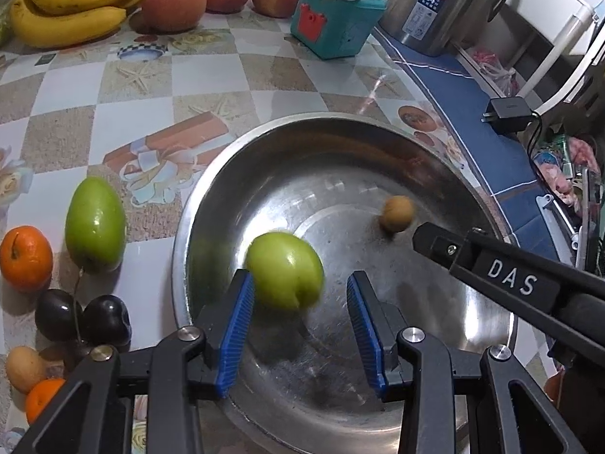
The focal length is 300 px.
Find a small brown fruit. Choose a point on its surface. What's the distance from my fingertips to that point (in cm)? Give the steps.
Where the fingertips would meet: pixel (296, 276), depth: about 13.1 cm
Small brown fruit: pixel (397, 214), depth: about 20.1 cm
Forward = object depth - fingertip depth = 20.1 - 13.1 = 7.0 cm
Right of the fingertips: about 7.0 cm
Down from the fingertips: about -2.4 cm
Straight-line distance = sqrt(forward^2 + right^2 + down^2) = sqrt(7.0^2 + 7.0^2 + (-2.4)^2) = 10.2 cm
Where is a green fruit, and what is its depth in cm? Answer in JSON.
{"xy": [285, 270], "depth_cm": 12.8}
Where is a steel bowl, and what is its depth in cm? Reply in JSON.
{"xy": [341, 121], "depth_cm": 21.3}
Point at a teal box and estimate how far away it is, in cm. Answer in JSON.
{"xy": [336, 16], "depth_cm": 26.6}
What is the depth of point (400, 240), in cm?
21.2
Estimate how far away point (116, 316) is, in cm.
11.7
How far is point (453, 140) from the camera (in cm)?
30.4
